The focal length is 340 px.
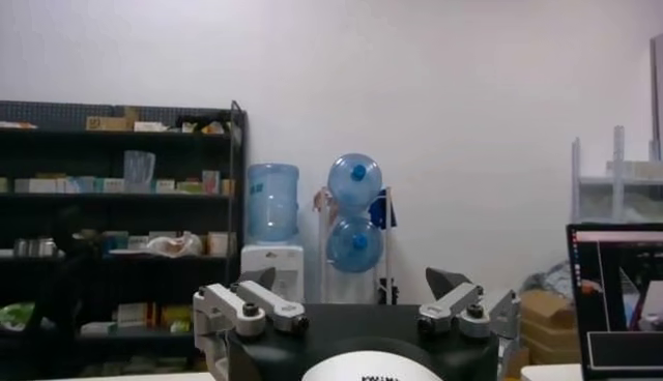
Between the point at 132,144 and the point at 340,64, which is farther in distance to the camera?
the point at 340,64

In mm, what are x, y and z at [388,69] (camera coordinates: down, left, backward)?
(-758, -334, -2105)

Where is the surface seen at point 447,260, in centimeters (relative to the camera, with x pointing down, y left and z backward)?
(43.0, -70.0, -212.3)

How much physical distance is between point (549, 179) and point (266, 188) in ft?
5.979

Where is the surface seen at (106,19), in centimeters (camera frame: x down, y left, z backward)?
(-99.0, 131.5, -192.8)

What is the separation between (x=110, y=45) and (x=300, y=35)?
109.4 cm

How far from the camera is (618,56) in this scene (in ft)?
7.489

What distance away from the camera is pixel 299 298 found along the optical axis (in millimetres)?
1656

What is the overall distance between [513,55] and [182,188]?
220.5 centimetres

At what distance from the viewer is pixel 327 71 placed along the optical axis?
206.1 cm

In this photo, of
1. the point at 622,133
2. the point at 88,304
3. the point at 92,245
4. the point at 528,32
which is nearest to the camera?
the point at 92,245

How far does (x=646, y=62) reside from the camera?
230.3 cm

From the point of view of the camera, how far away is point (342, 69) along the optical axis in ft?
6.796

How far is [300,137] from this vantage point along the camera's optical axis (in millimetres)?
2037

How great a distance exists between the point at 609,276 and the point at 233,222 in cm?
167.7

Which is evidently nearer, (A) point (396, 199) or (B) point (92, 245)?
(B) point (92, 245)

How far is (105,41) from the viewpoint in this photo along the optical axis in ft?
6.315

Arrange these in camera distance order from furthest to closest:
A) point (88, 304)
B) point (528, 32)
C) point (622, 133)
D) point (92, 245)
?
point (528, 32) → point (622, 133) → point (88, 304) → point (92, 245)

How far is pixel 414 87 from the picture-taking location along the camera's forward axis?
2.121 metres

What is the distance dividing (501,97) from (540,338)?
1.438 meters

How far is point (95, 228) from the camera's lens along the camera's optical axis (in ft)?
6.131

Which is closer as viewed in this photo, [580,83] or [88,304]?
[88,304]

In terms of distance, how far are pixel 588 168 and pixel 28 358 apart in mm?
3056
